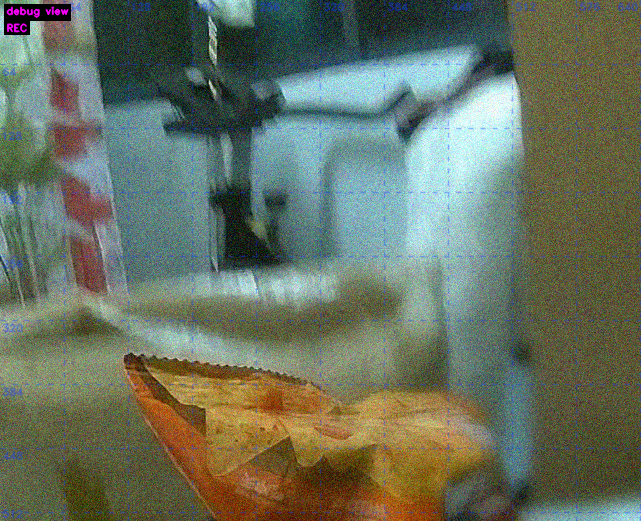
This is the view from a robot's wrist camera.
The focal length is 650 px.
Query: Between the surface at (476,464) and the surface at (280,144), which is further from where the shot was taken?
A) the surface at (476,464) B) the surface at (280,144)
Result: B
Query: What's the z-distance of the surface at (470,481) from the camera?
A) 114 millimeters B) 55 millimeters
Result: A
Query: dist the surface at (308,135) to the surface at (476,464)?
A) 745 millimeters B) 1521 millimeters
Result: B
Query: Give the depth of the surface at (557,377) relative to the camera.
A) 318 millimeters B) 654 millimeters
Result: B
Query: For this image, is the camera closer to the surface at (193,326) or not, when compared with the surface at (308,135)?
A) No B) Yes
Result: B
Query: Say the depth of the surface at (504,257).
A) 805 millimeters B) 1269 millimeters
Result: A
